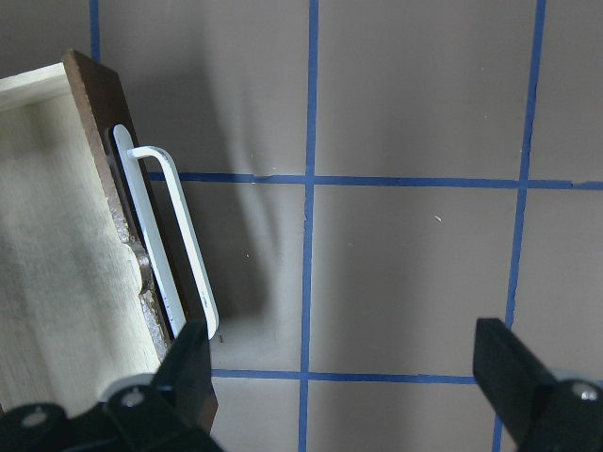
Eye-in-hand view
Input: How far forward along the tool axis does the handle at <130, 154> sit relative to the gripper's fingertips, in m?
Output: That'd be 0.19 m.
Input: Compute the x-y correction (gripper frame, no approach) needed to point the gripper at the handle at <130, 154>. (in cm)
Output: It's 15 cm left and 5 cm up in the gripper's frame.
